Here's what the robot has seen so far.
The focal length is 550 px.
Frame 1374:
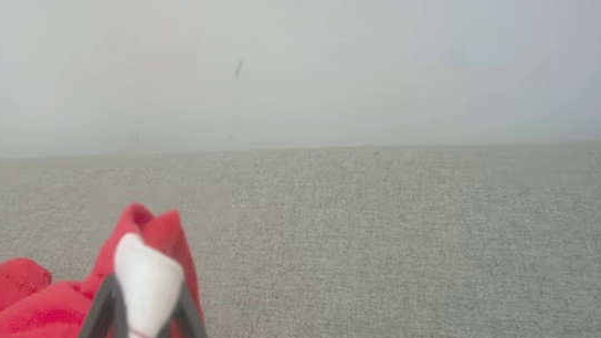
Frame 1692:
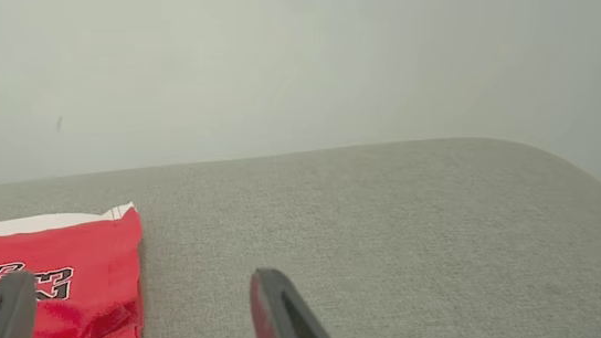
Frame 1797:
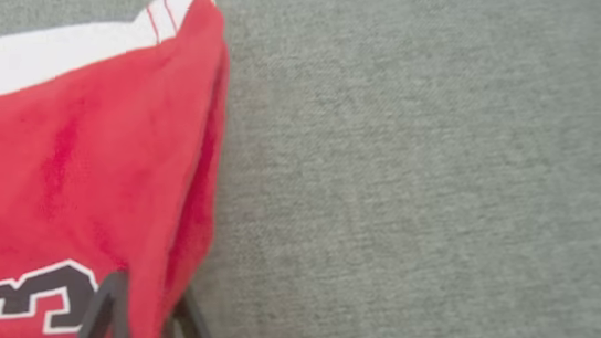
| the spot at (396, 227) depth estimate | 0.123 m |
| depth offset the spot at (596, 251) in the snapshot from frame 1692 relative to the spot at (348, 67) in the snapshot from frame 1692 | -0.255 m |
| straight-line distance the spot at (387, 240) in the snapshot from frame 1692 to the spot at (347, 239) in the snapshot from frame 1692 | 0.023 m |
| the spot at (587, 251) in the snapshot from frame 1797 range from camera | 0.127 m |
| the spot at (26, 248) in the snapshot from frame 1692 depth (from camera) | 0.297 m |
